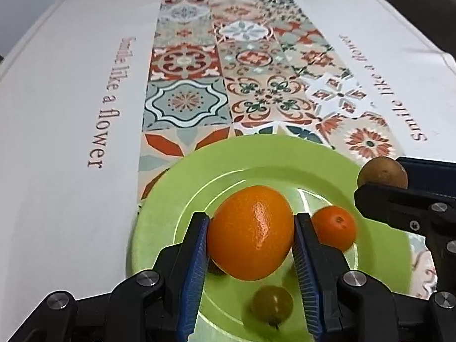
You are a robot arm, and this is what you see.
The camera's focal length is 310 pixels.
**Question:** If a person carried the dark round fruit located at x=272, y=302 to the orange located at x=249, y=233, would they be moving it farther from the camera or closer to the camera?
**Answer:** closer

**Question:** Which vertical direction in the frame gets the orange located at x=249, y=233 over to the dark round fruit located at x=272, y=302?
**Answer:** down

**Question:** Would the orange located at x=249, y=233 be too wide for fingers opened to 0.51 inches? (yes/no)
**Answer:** Yes.

